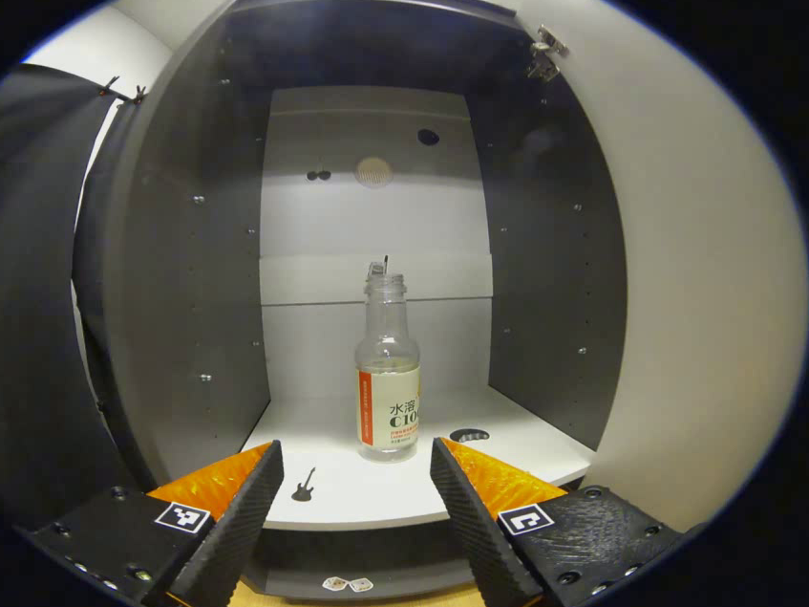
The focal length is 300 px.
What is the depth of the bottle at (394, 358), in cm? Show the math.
Real size ≈ 5.9 cm
Edge pixels: (354, 359), (419, 358)
Size in pixels = sqrt((419 - 354)^2 + (359 - 358)^2) = 65 px
Distance = focal length * real size / size in pixels = 300 * 5.9 / 65 = 27.2 cm
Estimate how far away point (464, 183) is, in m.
0.438
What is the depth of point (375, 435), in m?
0.262
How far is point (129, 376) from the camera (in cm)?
11.7
